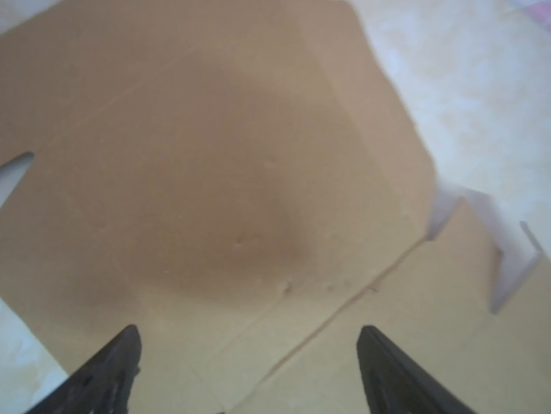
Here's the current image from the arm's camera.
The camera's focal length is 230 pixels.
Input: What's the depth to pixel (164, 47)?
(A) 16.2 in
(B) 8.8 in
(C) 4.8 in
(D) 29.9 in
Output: C
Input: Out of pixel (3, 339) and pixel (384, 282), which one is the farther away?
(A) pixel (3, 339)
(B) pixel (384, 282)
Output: B
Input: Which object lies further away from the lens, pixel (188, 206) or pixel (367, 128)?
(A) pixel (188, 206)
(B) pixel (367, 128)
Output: B
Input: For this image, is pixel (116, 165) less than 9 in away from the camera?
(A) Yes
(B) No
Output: A
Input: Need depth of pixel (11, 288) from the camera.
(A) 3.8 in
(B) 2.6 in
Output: A
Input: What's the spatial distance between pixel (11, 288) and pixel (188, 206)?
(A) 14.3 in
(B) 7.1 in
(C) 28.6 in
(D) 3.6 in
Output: D
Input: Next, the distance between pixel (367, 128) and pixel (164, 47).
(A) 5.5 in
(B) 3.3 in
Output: A
